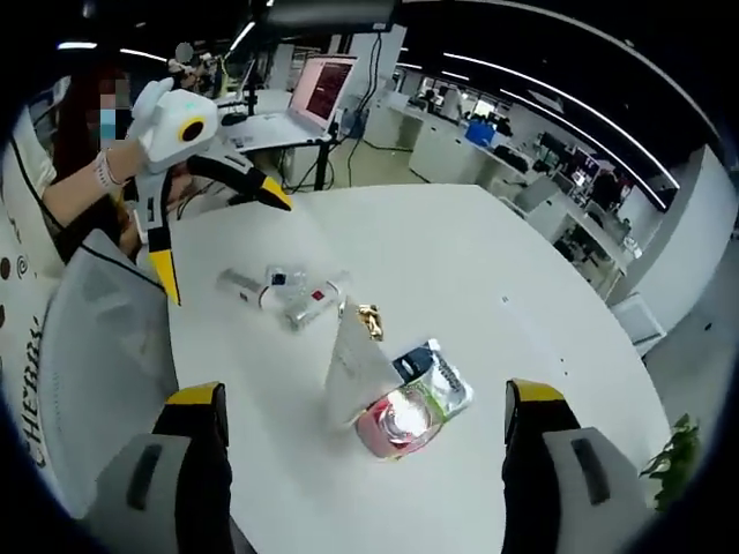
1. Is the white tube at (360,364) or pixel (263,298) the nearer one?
The white tube at (360,364).
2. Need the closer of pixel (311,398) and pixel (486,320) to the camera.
Pixel (311,398).
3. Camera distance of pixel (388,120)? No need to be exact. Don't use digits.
Three thousand thirty-six millimetres.
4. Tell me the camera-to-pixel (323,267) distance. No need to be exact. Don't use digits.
Four hundred twenty-three millimetres.
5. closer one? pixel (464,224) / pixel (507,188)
Pixel (464,224).
